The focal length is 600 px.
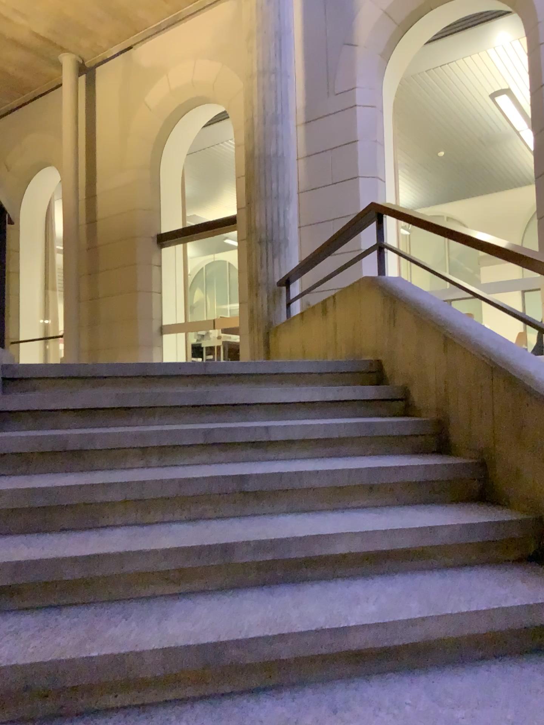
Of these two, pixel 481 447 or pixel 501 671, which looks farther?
pixel 481 447

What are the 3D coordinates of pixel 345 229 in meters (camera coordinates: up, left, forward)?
(0.85, -0.51, 4.11)

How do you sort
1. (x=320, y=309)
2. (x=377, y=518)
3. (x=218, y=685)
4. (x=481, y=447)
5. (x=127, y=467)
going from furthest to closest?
1. (x=320, y=309)
2. (x=481, y=447)
3. (x=127, y=467)
4. (x=377, y=518)
5. (x=218, y=685)

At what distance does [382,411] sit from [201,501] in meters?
1.11

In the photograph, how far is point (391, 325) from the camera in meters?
3.23

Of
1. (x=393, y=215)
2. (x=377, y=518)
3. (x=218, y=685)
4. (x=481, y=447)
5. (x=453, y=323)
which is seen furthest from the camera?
(x=393, y=215)

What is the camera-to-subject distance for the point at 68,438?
7.68ft

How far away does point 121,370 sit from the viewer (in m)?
3.14

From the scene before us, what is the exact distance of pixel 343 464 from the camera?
2363 mm

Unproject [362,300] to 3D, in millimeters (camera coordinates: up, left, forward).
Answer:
(326, -550, 3621)

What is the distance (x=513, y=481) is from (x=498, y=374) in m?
0.40

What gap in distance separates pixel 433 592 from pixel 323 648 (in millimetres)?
385

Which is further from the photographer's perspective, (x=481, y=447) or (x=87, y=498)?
(x=481, y=447)

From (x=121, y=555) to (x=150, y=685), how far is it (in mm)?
388

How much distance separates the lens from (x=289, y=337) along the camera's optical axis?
4844 mm

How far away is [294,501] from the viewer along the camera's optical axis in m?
2.22

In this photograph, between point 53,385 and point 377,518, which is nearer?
point 377,518

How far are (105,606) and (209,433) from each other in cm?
93

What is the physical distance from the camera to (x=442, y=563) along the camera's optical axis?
195cm

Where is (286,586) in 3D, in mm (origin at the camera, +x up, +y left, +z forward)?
(-688, -46, 1794)

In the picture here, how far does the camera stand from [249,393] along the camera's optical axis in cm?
300

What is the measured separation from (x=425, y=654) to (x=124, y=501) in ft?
3.55

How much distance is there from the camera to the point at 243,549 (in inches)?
72.8
